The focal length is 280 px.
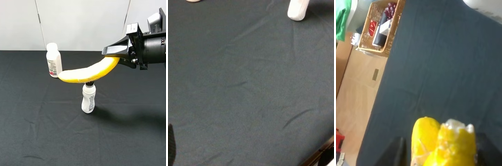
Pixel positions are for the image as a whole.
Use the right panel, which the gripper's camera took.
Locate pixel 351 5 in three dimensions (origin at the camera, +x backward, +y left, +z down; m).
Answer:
(-1.427, 0.338, -0.390)

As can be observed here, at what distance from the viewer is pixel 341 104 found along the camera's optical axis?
2.83m

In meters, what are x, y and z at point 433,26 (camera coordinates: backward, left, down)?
(-0.619, -0.033, -0.125)

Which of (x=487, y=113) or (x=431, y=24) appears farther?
(x=431, y=24)

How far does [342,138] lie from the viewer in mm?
2609

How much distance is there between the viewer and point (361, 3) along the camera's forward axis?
1.41 m

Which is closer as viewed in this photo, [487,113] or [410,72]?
[487,113]

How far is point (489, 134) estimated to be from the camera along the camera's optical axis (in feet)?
1.33

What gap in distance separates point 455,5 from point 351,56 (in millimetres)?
2552

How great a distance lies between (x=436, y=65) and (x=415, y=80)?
7.3 cm

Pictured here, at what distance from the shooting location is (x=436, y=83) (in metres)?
0.55

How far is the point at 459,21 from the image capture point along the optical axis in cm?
54.6

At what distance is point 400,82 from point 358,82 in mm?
2008

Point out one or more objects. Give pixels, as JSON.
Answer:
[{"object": "banana", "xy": [443, 154]}]

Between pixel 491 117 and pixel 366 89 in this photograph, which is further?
pixel 366 89

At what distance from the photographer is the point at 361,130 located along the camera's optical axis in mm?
2285

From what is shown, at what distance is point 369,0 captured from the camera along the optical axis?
4.498ft

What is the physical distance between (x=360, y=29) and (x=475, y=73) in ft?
3.79
